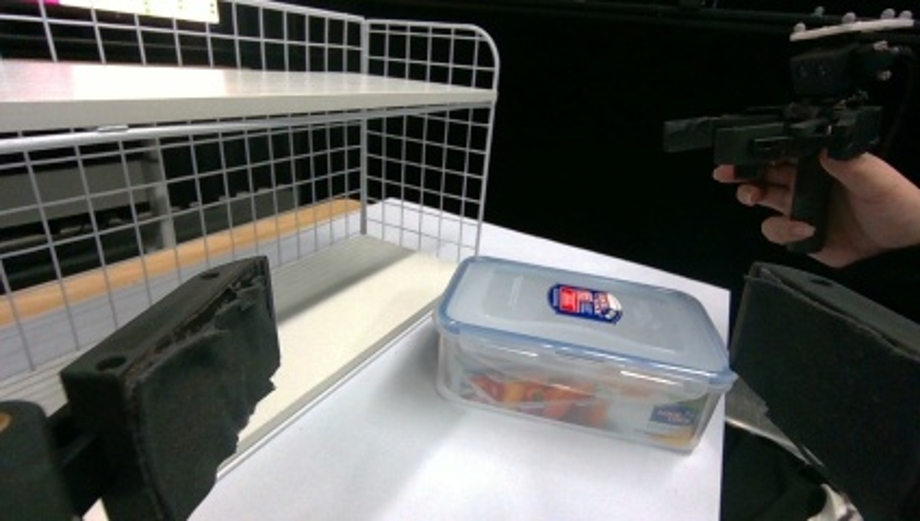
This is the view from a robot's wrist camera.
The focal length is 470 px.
estimated 3D distance, the blue-sealed lid at (599,320) to the box at (580,350): 4.6 cm.
measured depth of the blue-sealed lid at (599,320): 32.7 cm.
the box at (580,350) length estimate: 18.5 cm.
viewer distance to the box at (580,350): 29.0 cm.
